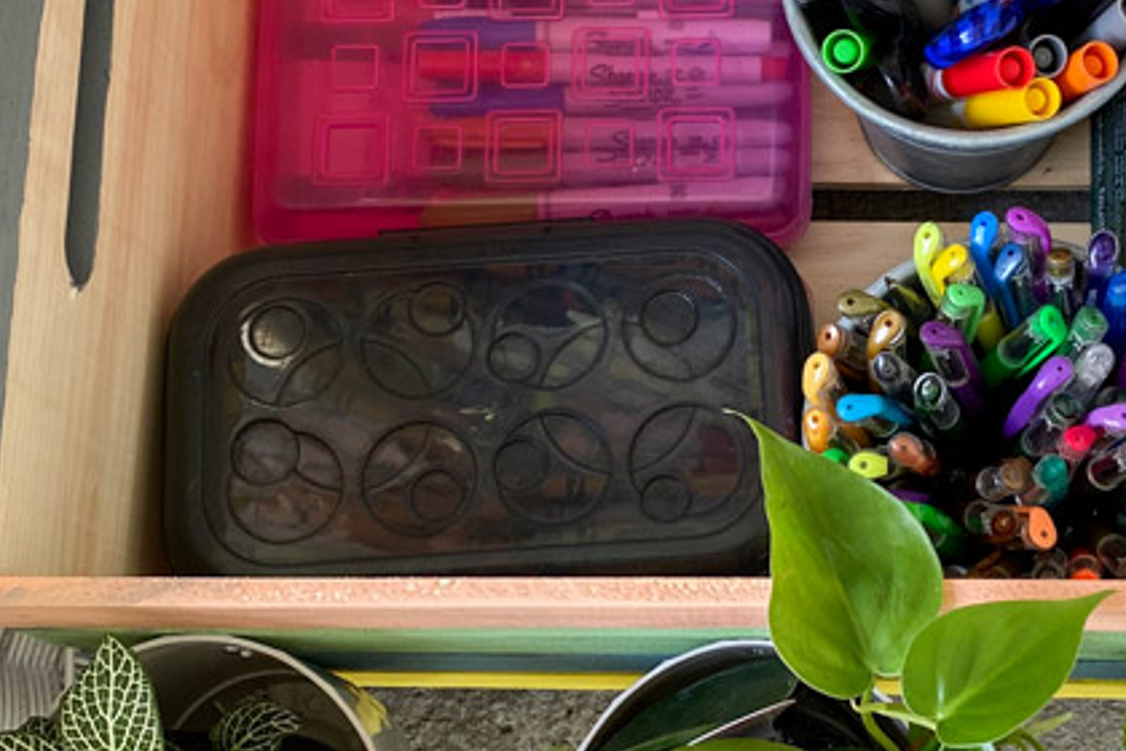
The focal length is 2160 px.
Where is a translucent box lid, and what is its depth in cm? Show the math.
Location: (524, 76)
Edge pixels: (256, 81), (802, 71)
Size in pixels = √((802 - 256)² + (81 - 71)²) = 546 px
Real size ≈ 17.4 cm
Depth = focal length × real size / size in pixels = 2160 × 17.4 / 546 = 68.8 cm
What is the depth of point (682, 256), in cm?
62.5
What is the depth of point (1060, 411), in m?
0.57
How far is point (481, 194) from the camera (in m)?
0.68
